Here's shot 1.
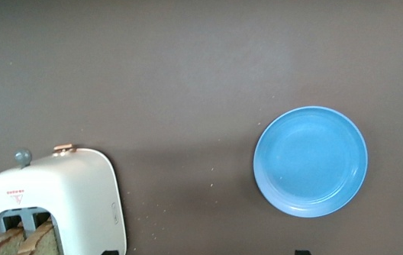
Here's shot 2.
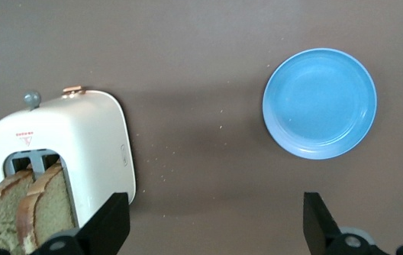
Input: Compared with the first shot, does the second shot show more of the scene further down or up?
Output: down
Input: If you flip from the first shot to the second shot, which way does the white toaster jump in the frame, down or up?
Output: up
